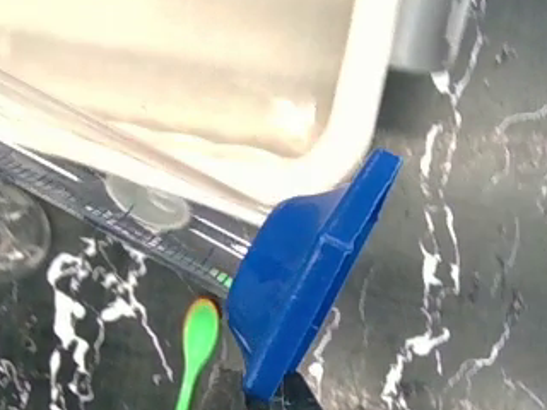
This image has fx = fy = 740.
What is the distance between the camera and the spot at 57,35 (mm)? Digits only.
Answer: 405
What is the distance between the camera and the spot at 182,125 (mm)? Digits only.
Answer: 395
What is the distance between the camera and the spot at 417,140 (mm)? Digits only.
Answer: 380
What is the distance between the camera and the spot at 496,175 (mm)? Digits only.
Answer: 374
